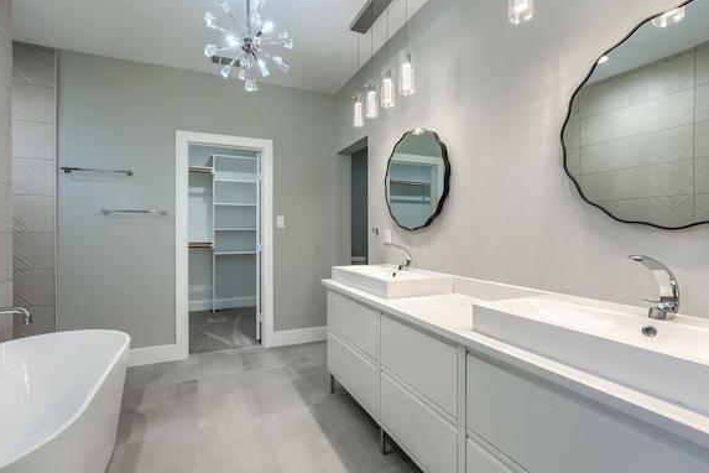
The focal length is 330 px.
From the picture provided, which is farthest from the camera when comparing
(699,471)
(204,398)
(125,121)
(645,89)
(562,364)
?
(125,121)

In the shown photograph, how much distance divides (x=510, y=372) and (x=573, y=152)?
2.94 feet

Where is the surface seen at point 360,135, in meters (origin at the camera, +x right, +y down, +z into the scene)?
(0.05, -0.96, 3.14)

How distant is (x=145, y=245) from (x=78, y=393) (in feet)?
4.47

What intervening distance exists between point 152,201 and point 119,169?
373 millimetres

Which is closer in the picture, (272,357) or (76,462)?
(76,462)

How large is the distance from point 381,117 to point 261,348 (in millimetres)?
2475

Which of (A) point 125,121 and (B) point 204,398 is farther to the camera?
(A) point 125,121

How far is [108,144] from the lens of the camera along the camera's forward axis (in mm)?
2758

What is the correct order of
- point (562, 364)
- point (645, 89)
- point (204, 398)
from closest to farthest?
point (562, 364) → point (645, 89) → point (204, 398)

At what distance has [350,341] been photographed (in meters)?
2.05

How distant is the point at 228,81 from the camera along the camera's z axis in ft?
10.4

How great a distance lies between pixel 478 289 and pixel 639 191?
2.65 feet

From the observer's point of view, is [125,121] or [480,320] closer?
[480,320]

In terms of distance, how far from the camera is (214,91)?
3118mm

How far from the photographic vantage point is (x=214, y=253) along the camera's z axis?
446 centimetres

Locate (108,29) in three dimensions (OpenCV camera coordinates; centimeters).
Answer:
(-184, -154, 237)

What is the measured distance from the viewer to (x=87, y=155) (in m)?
2.70

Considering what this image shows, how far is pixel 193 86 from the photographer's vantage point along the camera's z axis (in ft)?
9.98

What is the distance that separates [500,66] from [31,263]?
3.57 meters

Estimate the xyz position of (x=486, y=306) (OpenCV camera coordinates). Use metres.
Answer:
(0.46, 0.24, 1.17)

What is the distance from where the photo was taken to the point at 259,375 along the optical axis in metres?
2.68

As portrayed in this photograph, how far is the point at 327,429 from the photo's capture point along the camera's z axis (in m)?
1.99
